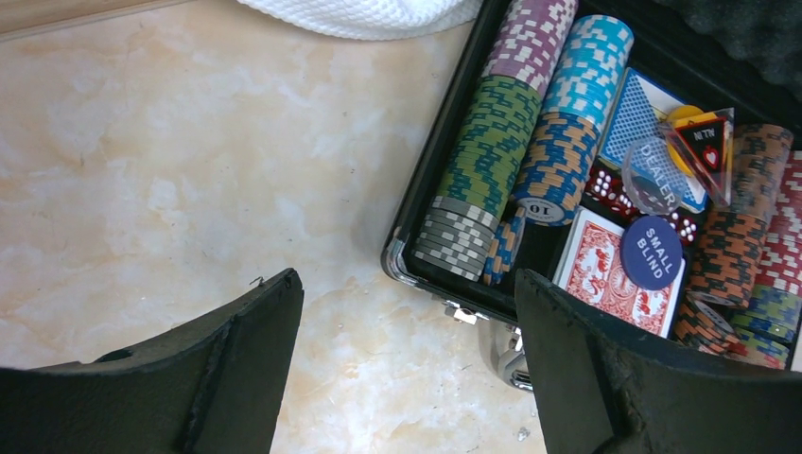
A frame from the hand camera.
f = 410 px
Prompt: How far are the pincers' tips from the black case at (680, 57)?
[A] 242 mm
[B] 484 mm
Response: A

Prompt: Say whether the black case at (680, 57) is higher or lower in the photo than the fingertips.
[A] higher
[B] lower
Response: A

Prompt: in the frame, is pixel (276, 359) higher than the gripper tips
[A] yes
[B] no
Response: B

